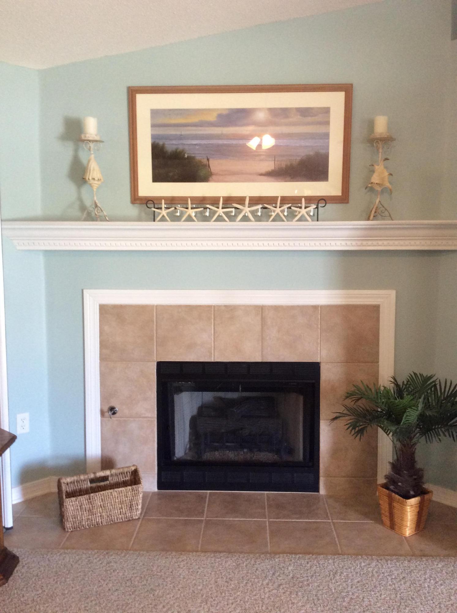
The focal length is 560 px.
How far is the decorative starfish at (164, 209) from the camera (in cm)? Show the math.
Endpoints: (154, 221), (174, 206)
Real size ≈ 13.3 cm
Apparent size = √((174 − 154)² + (221 − 206)²) = 25 px
Depth = focal length × real size / apparent size = 560 × 13.3 / 25 = 297.9 cm
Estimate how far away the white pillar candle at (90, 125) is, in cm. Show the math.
Endpoints: (90, 116), (90, 136)
Real size ≈ 10.6 cm
Apparent size = 136 − 116 = 20 px
Depth = focal length × real size / apparent size = 560 × 10.6 / 20 = 296.8 cm
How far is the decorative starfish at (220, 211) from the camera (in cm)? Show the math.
Endpoints: (222, 196), (211, 221)
Real size ≈ 14.8 cm
Apparent size = √((222 − 211)² + (221 − 196)²) = 27 px
Depth = focal length × real size / apparent size = 560 × 14.8 / 27 = 307.0 cm
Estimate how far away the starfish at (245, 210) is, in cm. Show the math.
Endpoints: (232, 204), (261, 204)
Real size ≈ 15.6 cm
Apparent size = 261 − 232 = 29 px
Depth = focal length × real size / apparent size = 560 × 15.6 / 29 = 301.2 cm
